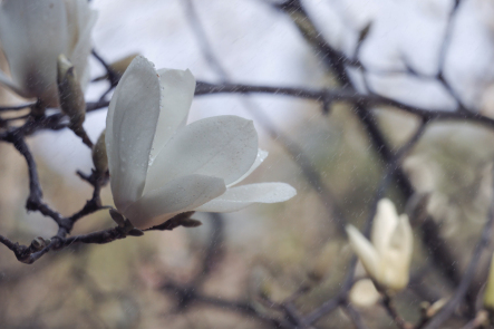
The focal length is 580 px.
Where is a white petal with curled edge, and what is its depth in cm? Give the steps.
Pixel: (132, 131)
Opposite edges: (122, 211), (141, 56)
Apparent size = sqrt((141 - 122)**2 + (211 - 56)**2) = 156 px
Actual size ~ 7.3 cm
Distance = focal length * actual size / apparent size = 580 * 7.3 / 156 = 27.1 cm
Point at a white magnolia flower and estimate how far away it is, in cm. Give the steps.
Pixel: (177, 152)
Opposite edges: (110, 103), (282, 201)
Apparent size = sqrt((282 - 110)**2 + (201 - 103)**2) = 198 px
Actual size ~ 9.7 cm
Distance = focal length * actual size / apparent size = 580 * 9.7 / 198 = 28.4 cm
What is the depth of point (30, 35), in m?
0.342
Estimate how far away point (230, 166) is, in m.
0.287
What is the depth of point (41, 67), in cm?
35.2
